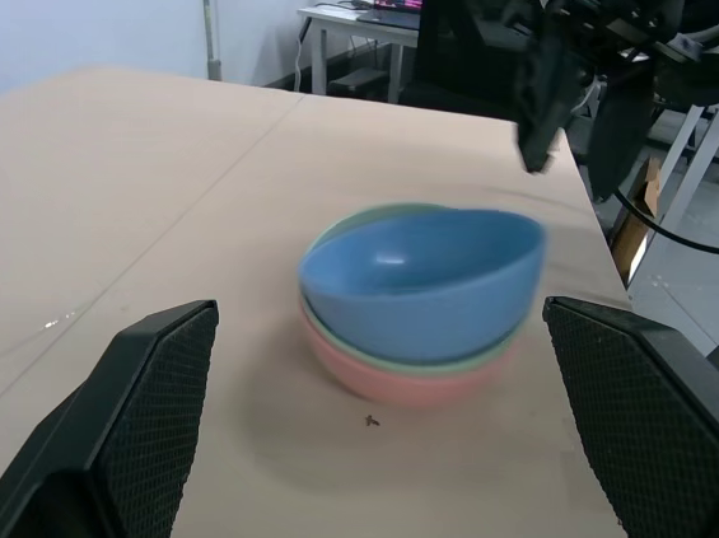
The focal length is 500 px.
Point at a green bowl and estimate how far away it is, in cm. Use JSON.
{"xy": [465, 365], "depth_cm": 25.7}
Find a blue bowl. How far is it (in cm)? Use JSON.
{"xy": [388, 266], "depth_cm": 33.2}
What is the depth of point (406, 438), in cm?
27.2
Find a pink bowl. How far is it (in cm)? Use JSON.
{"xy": [428, 387], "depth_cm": 26.3}
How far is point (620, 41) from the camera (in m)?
0.249
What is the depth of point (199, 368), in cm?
9.1
